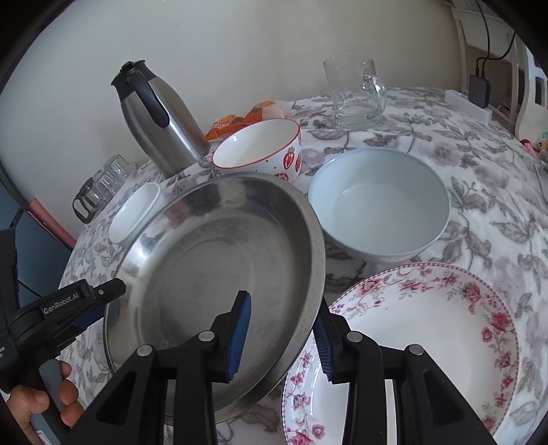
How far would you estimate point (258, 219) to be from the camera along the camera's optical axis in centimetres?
19.0

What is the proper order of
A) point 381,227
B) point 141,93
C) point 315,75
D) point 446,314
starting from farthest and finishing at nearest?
1. point 315,75
2. point 141,93
3. point 381,227
4. point 446,314

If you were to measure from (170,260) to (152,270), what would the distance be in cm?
2.8

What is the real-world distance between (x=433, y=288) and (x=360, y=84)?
271 mm

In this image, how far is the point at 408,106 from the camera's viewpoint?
0.287 m

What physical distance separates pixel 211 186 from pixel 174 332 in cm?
15.2

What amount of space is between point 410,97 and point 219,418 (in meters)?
0.567

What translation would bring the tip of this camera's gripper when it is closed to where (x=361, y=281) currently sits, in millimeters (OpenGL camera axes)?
(55, 10, -2)

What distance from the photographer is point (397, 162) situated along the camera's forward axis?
160mm

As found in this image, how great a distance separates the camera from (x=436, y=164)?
0.638ft

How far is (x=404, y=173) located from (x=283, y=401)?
0.661 feet

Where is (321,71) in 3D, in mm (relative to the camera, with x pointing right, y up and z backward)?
(108, 422, -387)

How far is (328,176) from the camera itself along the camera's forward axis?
0.175 metres

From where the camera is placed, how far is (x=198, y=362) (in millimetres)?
60

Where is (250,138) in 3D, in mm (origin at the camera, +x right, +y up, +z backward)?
(-39, 146, -272)

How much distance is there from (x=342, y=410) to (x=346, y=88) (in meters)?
0.367

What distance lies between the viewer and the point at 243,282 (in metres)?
0.164

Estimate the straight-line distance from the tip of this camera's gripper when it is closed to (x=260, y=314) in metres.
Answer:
0.024

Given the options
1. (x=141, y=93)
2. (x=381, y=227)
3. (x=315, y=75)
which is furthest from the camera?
(x=315, y=75)

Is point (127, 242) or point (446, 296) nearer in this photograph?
point (446, 296)

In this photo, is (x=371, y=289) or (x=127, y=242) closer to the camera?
(x=371, y=289)

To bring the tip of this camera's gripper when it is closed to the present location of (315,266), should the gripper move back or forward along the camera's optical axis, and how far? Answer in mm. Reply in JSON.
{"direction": "back", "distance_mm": 18}

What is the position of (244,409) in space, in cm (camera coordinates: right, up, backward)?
(-1.6, -8.1, -7.6)

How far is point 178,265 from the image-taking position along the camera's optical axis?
0.668 ft

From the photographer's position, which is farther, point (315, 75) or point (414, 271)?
point (315, 75)

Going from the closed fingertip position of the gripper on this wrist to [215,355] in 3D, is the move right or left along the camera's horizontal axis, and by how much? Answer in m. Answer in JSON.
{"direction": "left", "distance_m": 0.025}

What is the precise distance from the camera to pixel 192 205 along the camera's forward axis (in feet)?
0.737
